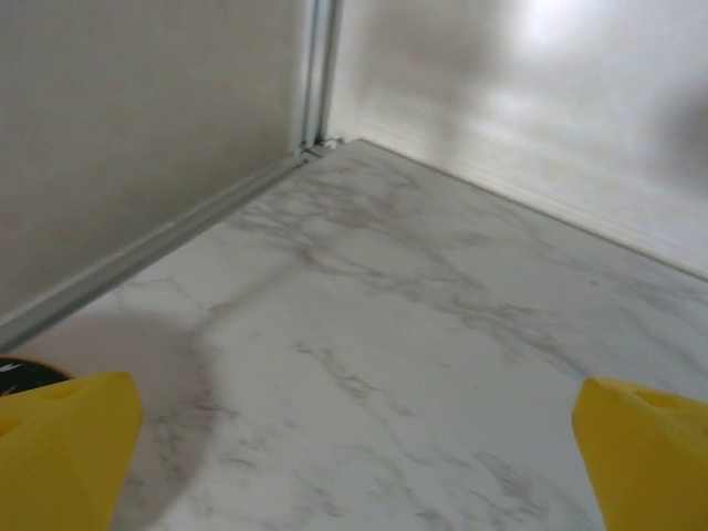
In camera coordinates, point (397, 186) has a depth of 51.0 centimetres.
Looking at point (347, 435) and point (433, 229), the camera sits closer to point (347, 435).
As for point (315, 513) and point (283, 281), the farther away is point (283, 281).
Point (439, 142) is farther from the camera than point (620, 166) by 8.9 centimetres.
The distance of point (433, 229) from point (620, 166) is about 20.9 centimetres.
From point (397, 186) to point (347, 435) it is 31.7 centimetres.
